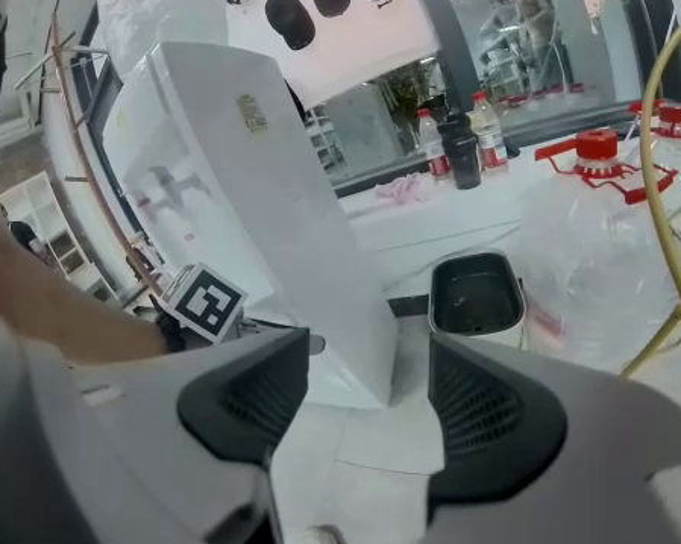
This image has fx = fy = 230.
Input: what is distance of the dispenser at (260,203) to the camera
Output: 31.6 centimetres
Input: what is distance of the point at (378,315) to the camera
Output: 63.2 centimetres
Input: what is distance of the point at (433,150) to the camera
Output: 55.8 centimetres
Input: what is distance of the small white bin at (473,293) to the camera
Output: 54.4 centimetres
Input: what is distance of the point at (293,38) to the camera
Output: 58.3 centimetres
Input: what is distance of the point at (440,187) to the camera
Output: 58.5 centimetres
